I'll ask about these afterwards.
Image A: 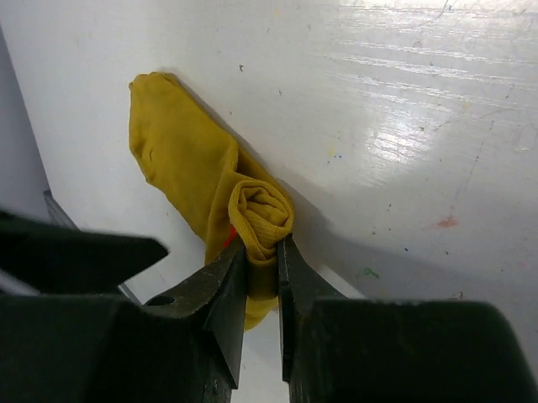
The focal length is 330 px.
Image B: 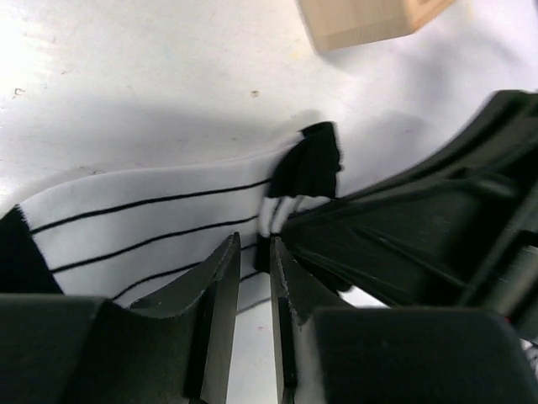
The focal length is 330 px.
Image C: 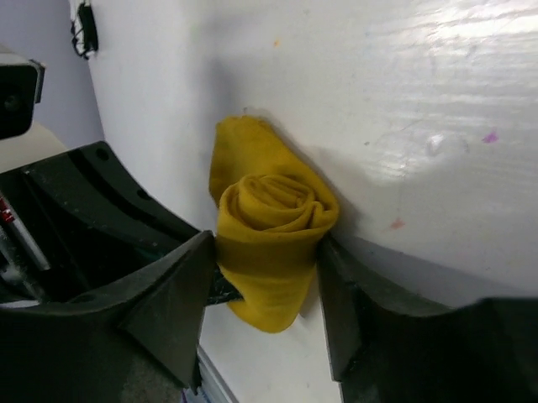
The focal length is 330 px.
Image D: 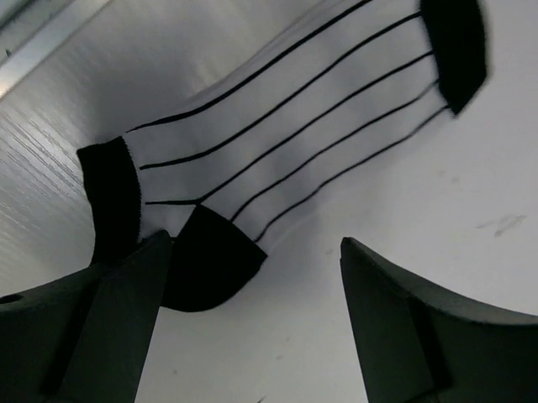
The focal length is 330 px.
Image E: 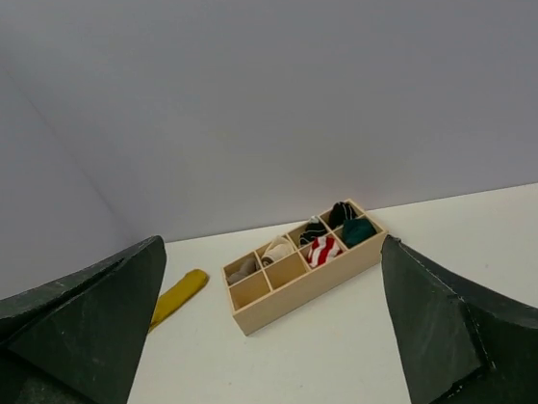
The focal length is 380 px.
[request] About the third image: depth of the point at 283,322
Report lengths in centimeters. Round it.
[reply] 16
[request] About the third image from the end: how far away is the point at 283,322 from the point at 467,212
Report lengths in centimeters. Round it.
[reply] 10
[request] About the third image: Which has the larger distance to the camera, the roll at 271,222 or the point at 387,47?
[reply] roll at 271,222
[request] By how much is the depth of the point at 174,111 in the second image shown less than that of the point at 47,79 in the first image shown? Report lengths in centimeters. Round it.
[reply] 24
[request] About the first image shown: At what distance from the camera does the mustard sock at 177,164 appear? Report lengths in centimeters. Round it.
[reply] 19
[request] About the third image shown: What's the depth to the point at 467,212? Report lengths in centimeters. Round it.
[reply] 9
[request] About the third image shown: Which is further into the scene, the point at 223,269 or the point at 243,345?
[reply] point at 243,345
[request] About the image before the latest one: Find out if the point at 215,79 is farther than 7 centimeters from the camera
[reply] yes
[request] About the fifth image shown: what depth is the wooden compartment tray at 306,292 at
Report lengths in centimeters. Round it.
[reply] 67
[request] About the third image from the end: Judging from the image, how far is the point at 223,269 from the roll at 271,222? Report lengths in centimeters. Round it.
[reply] 3
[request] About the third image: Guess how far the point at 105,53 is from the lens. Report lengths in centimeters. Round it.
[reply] 43
